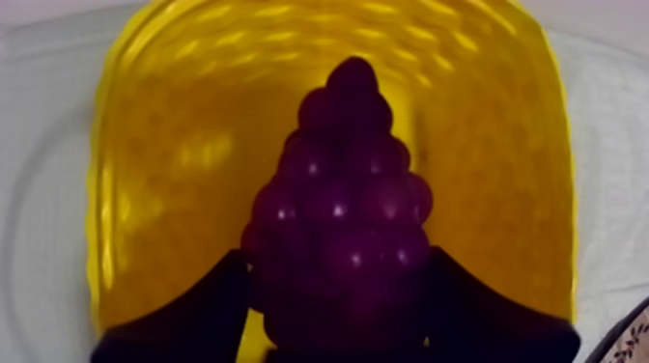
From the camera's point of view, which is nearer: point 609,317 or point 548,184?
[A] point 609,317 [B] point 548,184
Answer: B
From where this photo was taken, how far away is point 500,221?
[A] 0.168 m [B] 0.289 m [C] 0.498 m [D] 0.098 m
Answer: A
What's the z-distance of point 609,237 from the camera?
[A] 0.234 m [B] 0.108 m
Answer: A
